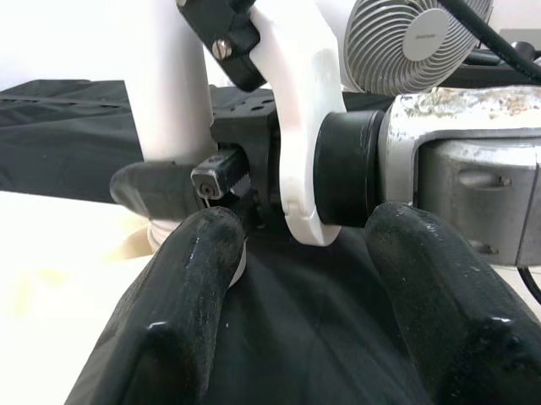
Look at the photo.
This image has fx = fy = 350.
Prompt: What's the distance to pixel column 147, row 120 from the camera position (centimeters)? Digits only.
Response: 13.1

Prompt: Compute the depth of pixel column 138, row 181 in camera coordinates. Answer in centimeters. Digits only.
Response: 13.8

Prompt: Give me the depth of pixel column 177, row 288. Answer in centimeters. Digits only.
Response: 6.1

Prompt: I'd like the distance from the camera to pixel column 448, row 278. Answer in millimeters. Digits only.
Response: 62

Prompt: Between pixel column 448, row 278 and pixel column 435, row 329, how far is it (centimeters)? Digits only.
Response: 1.0

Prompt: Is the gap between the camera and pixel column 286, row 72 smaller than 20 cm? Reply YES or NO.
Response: YES

